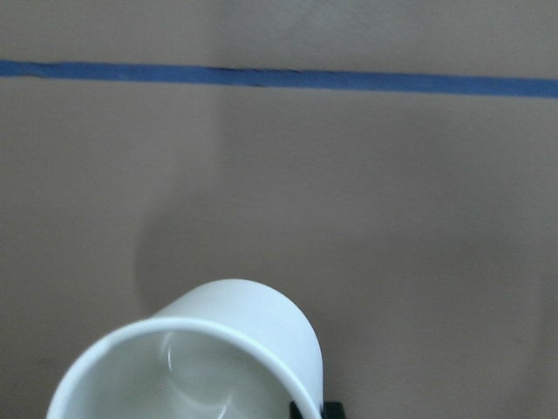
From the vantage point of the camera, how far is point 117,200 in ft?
0.692

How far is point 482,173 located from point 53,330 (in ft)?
0.797

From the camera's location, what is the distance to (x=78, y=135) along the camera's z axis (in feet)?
0.691

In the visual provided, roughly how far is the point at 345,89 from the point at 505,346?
6.29 inches

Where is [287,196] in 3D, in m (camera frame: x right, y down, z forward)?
(0.004, -0.006, 0.208)

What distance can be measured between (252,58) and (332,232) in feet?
0.329

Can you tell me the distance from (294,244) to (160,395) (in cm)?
10.0

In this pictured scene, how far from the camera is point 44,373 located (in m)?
0.222

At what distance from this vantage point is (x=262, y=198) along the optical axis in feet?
0.685

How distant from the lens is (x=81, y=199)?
0.212m

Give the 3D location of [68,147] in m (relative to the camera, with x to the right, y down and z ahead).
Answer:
(-0.110, -0.031, 0.211)

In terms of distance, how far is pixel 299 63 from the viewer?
0.211 metres

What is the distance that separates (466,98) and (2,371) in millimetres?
288

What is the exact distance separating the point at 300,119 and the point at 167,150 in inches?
2.78

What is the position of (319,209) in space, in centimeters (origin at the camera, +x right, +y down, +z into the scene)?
(2.1, 0.1, 20.8)

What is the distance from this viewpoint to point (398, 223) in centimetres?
20.8

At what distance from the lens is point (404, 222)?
20.8 cm

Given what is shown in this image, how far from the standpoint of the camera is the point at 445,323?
21.3cm
